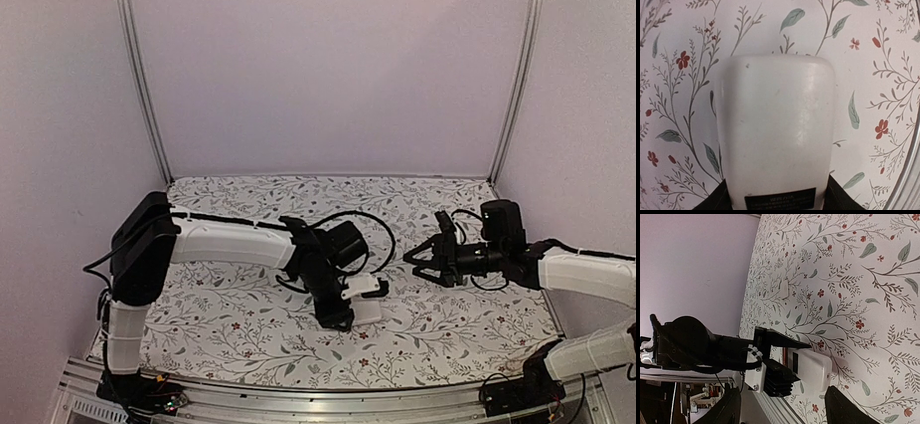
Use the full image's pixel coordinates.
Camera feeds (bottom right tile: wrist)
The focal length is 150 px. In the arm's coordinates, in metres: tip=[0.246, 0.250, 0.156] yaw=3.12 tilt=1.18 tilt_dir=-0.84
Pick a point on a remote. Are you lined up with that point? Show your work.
Remote: pixel (814, 370)
Going straight down, the gripper lands at: (875, 372)
Offset right in the image ≈ -0.073 m
Offset up in the image ≈ 0.011 m
Image right, in the arm's axes = (cos(yaw), sin(yaw)) = (cos(3.12), sin(3.12)) = (-1.000, 0.022)
Image up, in the arm's axes = (-sin(yaw), cos(yaw)) = (-0.022, -1.000)
Move = offset right × image right + offset up × image up = -0.073 × (-1.000, 0.022) + 0.011 × (-0.022, -1.000) = (0.073, -0.013) m
Target = tip + move = (0.246, 0.250) + (0.073, -0.013) = (0.319, 0.237) m
Distance to move = √(0.073² + (-0.013)²) = 0.074 m
Lined up (within 0.02 m)? 0.074 ≥ 0.02, so no
